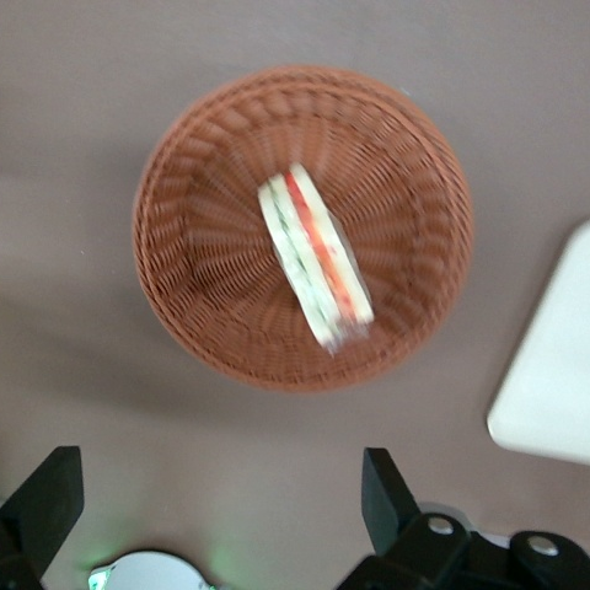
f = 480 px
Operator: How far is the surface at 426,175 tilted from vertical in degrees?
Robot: 26
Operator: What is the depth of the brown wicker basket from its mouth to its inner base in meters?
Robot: 0.044
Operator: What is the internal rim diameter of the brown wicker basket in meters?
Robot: 0.274
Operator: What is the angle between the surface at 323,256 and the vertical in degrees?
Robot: 51
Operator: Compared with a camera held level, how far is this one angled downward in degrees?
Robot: 67
